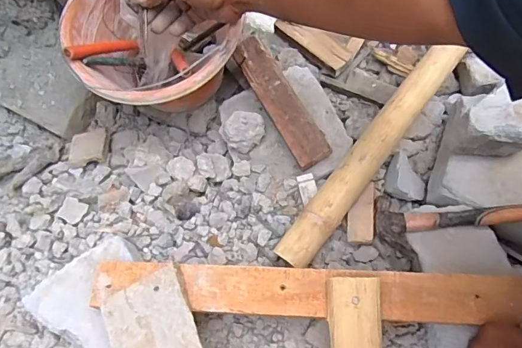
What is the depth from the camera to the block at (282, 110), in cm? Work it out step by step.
Opposite edges: (243, 39), (318, 162)
Physical span parallel to the image plane ≈ 23.7 cm
Span in the image = √((318 - 243)² + (162 - 39)²) = 144 px
Focal length ≈ 430 px
Depth = focal length · physical span / span in the image = 430 · 23.7 / 144 = 70.8 cm
